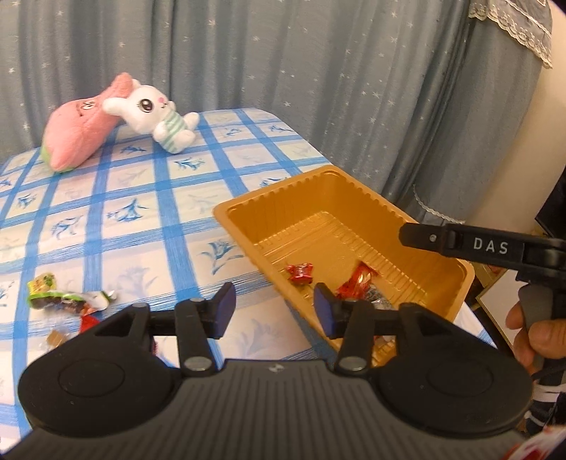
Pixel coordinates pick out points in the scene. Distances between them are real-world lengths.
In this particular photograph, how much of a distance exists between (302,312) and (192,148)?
0.428 m

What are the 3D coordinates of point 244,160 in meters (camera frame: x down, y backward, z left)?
(-0.122, -0.498, 0.061)

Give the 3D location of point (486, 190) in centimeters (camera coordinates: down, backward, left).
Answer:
(-17.2, -102.0, -107.1)

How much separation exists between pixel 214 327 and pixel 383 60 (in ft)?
3.656

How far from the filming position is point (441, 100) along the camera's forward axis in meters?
1.027

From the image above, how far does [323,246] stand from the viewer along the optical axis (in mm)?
362

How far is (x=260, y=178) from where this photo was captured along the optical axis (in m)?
0.460

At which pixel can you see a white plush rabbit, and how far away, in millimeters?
(156, 117), 418 millimeters

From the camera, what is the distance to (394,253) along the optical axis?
0.345 m

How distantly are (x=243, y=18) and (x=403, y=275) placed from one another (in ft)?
2.482

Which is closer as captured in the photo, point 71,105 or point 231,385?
point 231,385

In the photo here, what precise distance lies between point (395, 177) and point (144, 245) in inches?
52.94

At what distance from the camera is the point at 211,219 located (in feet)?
1.219

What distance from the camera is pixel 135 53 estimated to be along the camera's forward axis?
475 millimetres

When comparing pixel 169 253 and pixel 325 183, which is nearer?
pixel 169 253

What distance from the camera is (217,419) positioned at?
4.2 cm

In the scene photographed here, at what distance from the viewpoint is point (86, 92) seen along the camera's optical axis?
1.798 feet

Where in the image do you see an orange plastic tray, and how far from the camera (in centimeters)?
[248,207], 31.9 centimeters

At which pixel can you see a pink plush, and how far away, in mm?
[78, 138], 364 mm

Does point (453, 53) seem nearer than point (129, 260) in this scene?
No
